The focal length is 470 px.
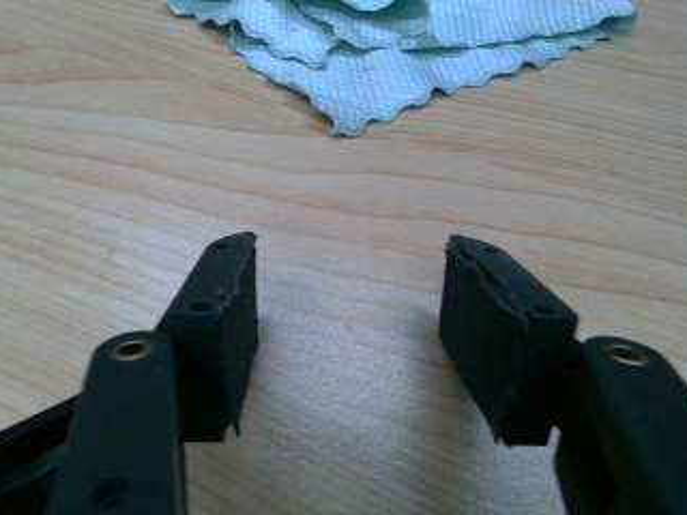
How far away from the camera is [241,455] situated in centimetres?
8.9

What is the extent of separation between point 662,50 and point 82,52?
0.22 m

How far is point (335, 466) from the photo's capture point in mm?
90

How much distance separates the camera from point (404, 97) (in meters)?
0.16

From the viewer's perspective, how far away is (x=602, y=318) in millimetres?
114

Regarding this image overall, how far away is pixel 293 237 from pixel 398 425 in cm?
5.4

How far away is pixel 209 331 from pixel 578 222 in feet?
0.35

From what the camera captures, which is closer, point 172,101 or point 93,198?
point 93,198

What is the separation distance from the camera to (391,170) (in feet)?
0.46

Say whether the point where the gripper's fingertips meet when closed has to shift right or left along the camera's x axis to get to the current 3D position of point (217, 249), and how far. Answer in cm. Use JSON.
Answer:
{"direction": "left", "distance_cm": 2.5}

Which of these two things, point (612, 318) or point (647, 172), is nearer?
point (612, 318)

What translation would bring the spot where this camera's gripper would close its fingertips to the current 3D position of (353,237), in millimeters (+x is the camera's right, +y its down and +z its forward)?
(1, -14, 11)

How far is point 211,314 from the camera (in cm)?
6.7

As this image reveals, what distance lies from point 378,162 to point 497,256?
0.06 meters

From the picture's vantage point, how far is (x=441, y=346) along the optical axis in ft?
0.35

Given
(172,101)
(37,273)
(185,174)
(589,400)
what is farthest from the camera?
(172,101)

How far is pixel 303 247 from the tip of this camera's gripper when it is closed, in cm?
1.8

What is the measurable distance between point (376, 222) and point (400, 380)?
45mm

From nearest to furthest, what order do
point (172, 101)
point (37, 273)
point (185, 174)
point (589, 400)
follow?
point (589, 400)
point (37, 273)
point (185, 174)
point (172, 101)

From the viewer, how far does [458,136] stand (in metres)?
0.15

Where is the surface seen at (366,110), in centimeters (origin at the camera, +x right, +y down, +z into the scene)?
(0.7, -4.9, 15.5)

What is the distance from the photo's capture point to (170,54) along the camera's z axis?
0.17 metres

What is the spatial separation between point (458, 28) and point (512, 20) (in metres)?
0.02

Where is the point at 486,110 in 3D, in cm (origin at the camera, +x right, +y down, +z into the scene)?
(4.8, -5.0, 16.0)

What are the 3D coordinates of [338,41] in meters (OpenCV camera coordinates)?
(-0.002, -0.081, 0.175)

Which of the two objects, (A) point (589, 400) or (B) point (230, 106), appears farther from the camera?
(B) point (230, 106)

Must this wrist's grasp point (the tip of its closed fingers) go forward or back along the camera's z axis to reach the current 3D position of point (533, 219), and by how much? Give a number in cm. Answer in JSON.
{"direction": "forward", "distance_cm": 1.9}
